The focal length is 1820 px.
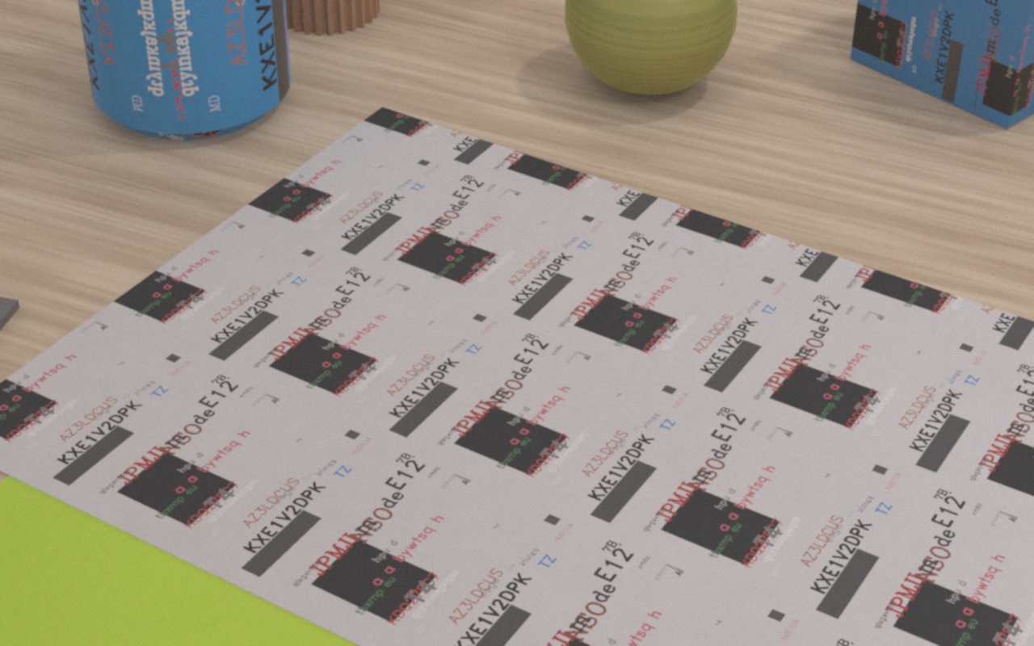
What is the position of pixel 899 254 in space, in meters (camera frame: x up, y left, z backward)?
(0.021, -0.118, -0.561)

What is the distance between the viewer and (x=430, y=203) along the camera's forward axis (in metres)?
0.58

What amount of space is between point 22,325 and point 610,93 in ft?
0.74

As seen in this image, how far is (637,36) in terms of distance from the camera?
60.7cm

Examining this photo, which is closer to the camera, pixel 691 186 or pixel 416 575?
pixel 416 575

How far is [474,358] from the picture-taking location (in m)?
0.52

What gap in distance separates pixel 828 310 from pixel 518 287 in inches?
3.63

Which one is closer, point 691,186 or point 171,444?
point 171,444

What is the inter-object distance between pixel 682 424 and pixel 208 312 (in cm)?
14.4

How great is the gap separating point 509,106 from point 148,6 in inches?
5.11

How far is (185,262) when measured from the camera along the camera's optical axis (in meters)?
0.56

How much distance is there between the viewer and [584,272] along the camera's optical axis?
55.2 centimetres

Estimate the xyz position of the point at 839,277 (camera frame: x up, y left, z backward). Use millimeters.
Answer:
(14, -98, -550)

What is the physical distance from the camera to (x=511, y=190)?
23.18 inches

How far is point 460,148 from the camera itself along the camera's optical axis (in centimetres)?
61.0

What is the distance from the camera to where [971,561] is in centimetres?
45.2

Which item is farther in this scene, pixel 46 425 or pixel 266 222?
pixel 266 222

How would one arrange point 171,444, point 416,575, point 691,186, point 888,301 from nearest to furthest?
point 416,575 → point 171,444 → point 888,301 → point 691,186

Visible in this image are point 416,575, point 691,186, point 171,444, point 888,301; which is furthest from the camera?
point 691,186

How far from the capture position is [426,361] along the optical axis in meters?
0.52

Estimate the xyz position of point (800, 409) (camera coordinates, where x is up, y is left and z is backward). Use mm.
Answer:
(-24, -78, -499)

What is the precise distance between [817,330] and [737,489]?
76 mm

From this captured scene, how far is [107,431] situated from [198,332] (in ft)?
0.16
